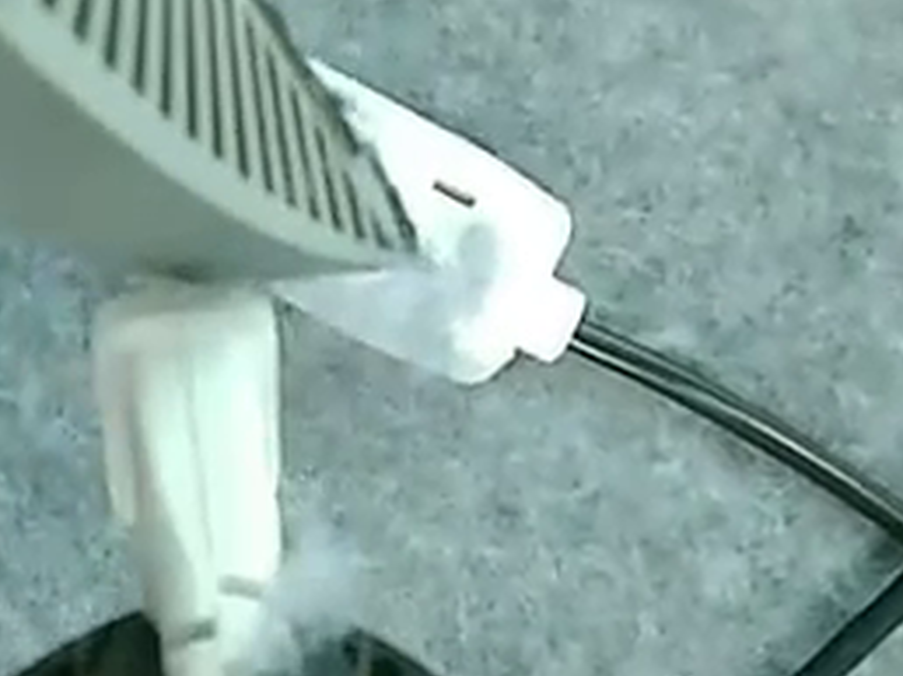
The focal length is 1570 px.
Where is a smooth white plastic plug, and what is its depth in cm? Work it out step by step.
Location: (484, 299)
Edges: (372, 344), (472, 143)
Apparent size = sqrt((472 - 372)^2 + (344 - 143)^2) = 225 px
True size: about 3.2 cm
Distance = focal length * true size / apparent size = 1570 * 3.2 / 225 = 22.3 cm
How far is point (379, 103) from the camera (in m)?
0.224
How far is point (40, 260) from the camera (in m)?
0.231
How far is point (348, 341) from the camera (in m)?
0.234
